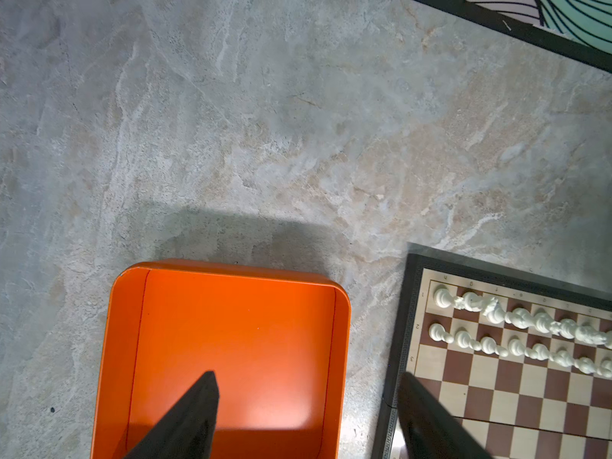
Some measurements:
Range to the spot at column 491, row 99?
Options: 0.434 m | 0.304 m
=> 0.304 m
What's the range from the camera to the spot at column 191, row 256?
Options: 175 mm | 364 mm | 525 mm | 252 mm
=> 252 mm
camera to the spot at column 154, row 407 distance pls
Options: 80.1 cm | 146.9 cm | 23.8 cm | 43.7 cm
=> 23.8 cm
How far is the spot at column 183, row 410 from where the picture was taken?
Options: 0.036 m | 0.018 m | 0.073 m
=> 0.073 m
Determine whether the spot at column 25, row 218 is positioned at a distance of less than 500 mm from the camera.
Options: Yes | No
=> Yes
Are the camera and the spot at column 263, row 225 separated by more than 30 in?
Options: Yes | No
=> No
